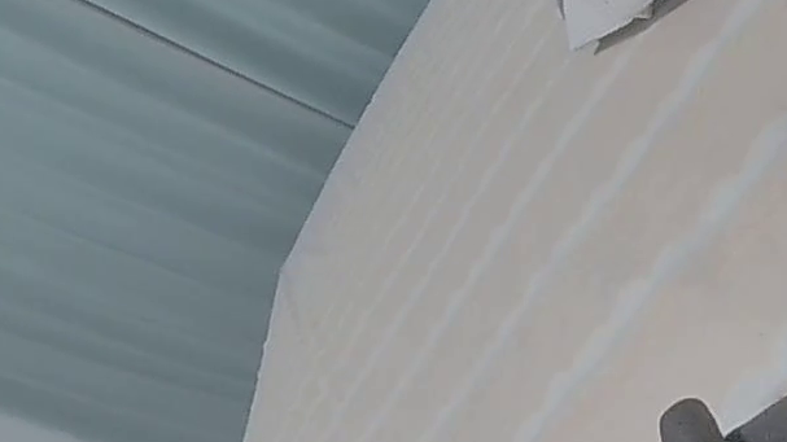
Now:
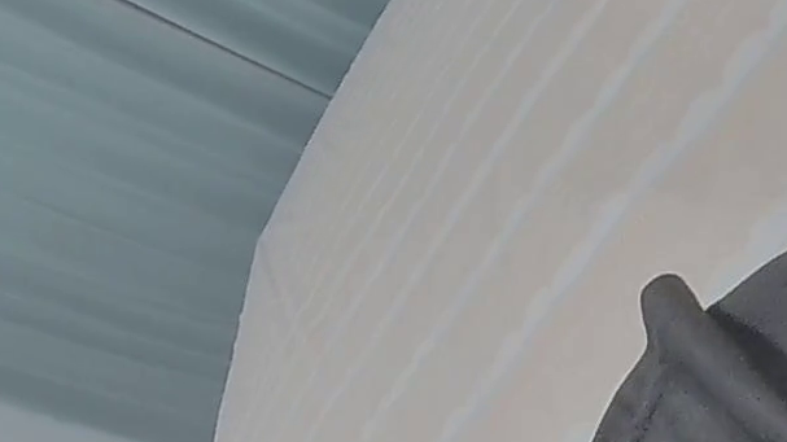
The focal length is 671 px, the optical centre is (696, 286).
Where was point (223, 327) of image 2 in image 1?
[248, 351]
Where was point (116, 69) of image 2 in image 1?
[139, 98]
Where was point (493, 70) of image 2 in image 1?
[511, 123]
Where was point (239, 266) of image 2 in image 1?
[263, 292]
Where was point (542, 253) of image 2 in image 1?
[561, 331]
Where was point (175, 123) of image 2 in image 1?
[199, 152]
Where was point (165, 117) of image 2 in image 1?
[189, 145]
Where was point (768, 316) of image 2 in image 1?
out of view
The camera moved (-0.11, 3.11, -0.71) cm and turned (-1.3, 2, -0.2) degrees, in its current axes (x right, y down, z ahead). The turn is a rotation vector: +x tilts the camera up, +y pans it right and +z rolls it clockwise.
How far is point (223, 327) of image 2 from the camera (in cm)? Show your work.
Match in image 1: (248, 351)
Lens distortion: too large to triangulate
Estimated depth ~ 189.6 cm
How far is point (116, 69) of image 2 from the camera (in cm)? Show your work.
Match in image 1: (139, 98)
Lens distortion: too large to triangulate
Estimated depth ~ 125.1 cm
